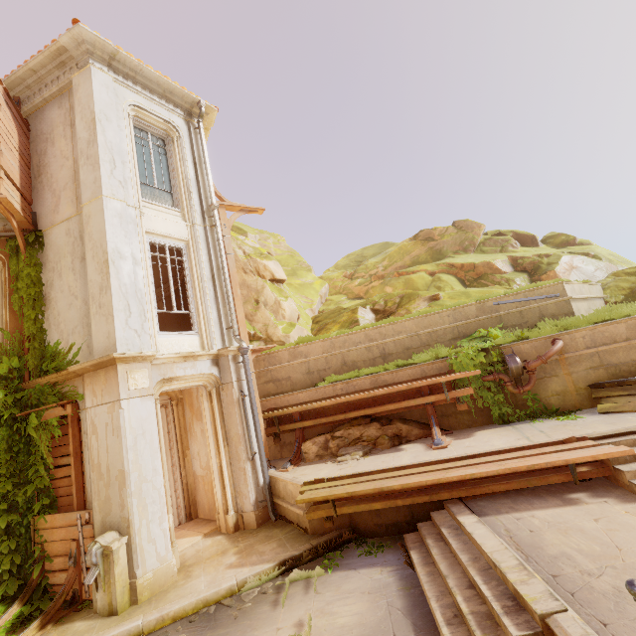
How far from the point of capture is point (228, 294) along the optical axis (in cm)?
923

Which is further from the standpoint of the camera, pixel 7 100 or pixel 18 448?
pixel 7 100

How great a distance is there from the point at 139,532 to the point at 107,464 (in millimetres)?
1419

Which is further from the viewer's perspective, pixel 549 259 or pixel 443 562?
pixel 549 259

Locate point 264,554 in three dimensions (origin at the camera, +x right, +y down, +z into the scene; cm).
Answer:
(-108, 477, 643)

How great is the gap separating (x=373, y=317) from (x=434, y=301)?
290 cm

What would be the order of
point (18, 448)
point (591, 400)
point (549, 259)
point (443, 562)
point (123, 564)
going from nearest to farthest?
point (443, 562) < point (123, 564) < point (18, 448) < point (591, 400) < point (549, 259)

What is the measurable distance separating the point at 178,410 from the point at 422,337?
823 centimetres

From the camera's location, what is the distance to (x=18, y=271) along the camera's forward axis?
26.2ft

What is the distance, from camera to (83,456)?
6.84 metres

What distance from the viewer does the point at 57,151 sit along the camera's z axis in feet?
28.0

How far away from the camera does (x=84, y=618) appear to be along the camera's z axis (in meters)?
5.59

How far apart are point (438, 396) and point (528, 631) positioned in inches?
220

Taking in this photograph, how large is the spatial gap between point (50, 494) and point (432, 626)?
310 inches

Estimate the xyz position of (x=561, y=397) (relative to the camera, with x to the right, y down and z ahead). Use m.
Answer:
(6.19, 2.03, 8.07)

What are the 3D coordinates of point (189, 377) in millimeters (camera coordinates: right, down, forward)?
(-3272, 1503, 8086)

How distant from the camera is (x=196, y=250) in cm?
933

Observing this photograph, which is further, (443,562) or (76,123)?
(76,123)

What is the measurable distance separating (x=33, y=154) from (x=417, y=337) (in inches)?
495

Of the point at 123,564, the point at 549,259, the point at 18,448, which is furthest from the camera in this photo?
the point at 549,259

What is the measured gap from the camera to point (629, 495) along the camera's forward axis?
4.97 meters

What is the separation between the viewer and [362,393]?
9.28 metres

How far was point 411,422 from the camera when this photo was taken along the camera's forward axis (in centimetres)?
891
